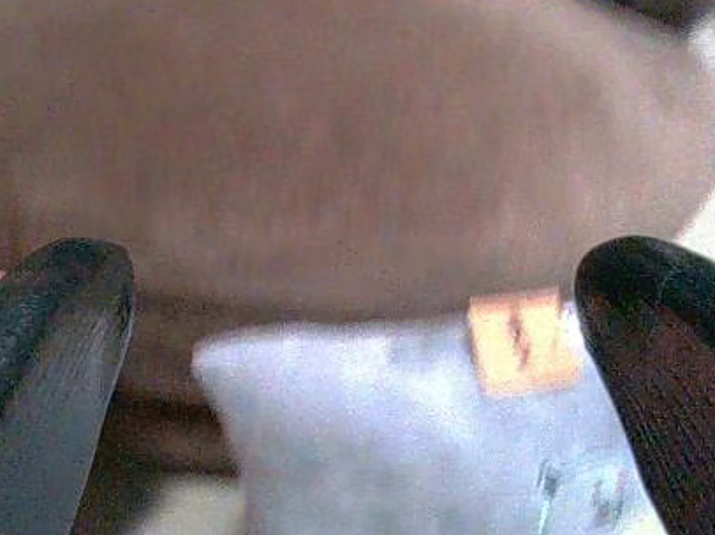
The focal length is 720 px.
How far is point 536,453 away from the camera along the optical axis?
376 mm

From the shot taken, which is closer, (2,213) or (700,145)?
(2,213)

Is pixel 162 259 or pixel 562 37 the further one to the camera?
pixel 562 37

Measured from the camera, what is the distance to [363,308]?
0.438m

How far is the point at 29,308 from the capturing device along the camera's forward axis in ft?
0.242

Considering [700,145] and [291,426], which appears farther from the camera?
[700,145]

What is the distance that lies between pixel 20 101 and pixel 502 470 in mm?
340

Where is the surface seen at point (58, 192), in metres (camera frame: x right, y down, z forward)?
(-0.171, -0.043, 0.399)

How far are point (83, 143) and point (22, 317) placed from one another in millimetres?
367

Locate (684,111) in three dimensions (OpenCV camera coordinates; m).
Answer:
(0.262, -0.127, 0.593)

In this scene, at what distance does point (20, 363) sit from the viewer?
6.7 cm

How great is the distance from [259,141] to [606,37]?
0.349 metres

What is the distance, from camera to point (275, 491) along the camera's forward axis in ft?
1.269

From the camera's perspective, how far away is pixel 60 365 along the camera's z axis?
7.4cm

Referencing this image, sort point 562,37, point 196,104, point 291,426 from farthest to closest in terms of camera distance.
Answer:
point 562,37 > point 196,104 > point 291,426

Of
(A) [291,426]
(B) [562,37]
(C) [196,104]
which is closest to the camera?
(A) [291,426]

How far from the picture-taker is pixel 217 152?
421 millimetres

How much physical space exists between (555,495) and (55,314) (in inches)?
13.88

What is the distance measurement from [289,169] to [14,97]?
17.1 centimetres

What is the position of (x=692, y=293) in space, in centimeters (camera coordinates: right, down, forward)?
(3.7, 0.3, 8.3)

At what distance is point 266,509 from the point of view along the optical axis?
40.0cm

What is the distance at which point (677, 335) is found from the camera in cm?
8.3
